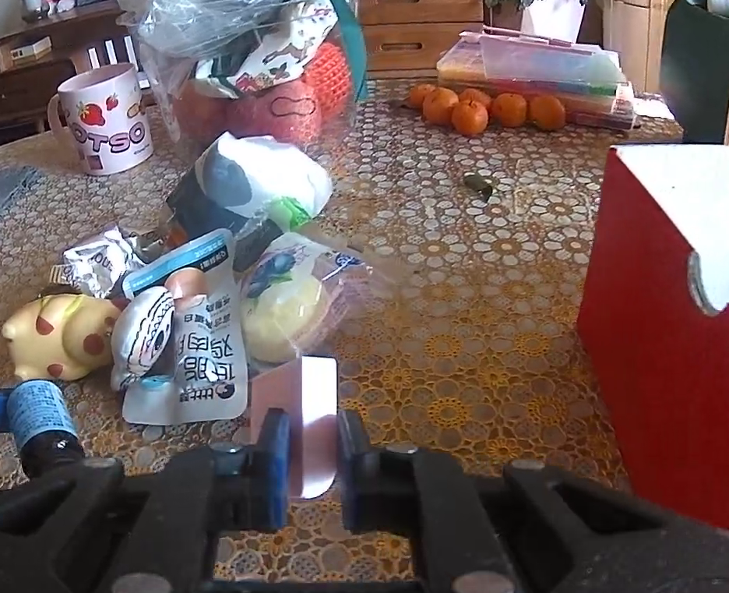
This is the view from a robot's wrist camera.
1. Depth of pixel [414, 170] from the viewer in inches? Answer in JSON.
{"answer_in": 18.6}
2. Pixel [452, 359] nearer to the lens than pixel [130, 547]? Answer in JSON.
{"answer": false}
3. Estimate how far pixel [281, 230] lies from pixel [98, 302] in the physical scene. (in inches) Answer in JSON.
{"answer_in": 4.5}
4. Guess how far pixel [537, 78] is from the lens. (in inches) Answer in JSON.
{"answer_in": 20.0}
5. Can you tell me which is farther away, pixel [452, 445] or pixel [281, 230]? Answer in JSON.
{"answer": "pixel [281, 230]"}
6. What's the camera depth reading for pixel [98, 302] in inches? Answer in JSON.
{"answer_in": 11.7}
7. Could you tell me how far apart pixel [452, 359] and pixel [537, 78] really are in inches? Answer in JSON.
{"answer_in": 13.3}
